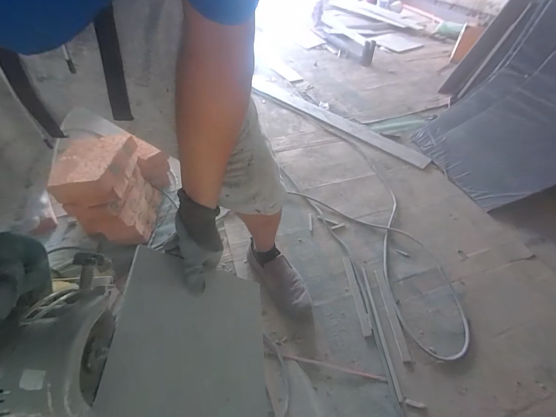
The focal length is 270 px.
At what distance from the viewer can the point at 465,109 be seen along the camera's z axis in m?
1.319

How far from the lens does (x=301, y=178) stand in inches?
45.33

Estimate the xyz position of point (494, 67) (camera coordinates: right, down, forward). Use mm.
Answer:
(1002, -651, 1259)

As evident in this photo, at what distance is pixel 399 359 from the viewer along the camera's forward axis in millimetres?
693

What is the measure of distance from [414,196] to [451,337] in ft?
1.749

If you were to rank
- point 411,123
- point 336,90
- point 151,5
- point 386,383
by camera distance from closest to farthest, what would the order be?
point 151,5, point 386,383, point 411,123, point 336,90

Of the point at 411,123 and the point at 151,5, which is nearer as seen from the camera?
the point at 151,5

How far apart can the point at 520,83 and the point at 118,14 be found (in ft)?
4.760

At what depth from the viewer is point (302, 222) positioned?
3.193ft

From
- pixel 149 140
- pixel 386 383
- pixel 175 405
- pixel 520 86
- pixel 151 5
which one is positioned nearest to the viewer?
pixel 151 5

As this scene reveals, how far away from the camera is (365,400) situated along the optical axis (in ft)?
2.080

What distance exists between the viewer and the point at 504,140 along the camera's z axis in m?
1.230

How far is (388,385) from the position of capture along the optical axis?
65.2cm

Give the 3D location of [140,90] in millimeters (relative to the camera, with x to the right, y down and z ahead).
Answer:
(-193, -166, 385)

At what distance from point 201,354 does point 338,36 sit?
2527 millimetres

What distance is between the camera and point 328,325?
0.735 meters

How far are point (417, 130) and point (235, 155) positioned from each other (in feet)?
3.956

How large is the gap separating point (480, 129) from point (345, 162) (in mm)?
692

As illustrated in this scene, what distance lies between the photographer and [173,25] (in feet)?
1.163

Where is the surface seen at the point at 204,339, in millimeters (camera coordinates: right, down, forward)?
(-138, 245, 511)

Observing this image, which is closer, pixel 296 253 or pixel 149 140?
pixel 149 140

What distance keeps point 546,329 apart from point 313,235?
0.708 m

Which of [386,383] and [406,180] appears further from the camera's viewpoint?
[406,180]
